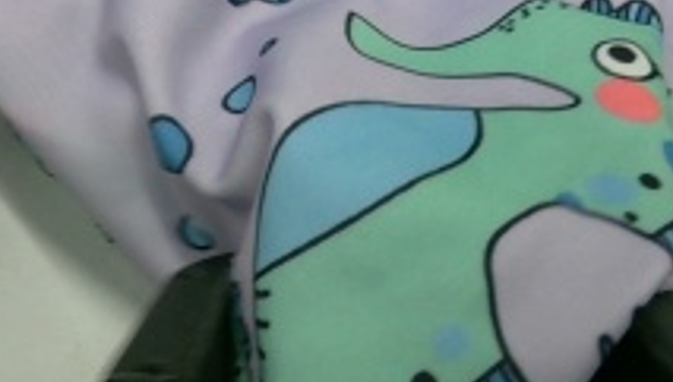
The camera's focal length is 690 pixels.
Input: What's the range from the camera to the spot at pixel (541,241) in cm? Just the number.
Output: 6.9
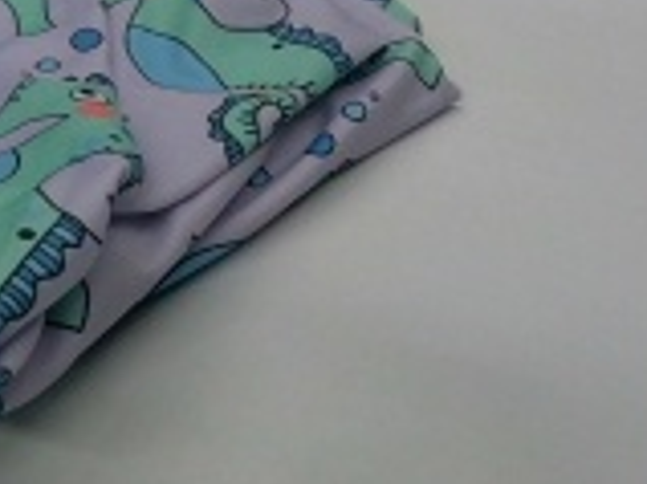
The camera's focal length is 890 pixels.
Input: What's the range from the camera to the spot at pixel (38,311) in cm? Just the number.
Output: 14.5
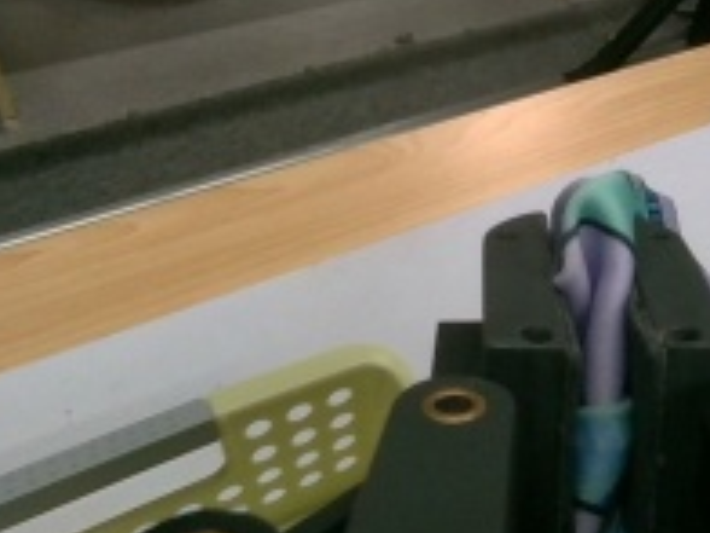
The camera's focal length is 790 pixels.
Input: What's the range from the camera to the spot at pixel (461,34) in cm? Just the number.
Output: 162.4
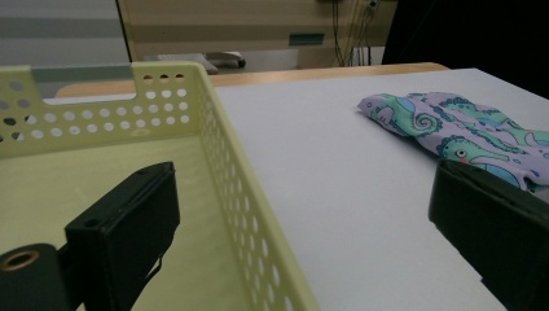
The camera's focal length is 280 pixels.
Input: What's the range from the camera to the spot at pixel (342,202) in cm? Just the number.
Output: 26.1
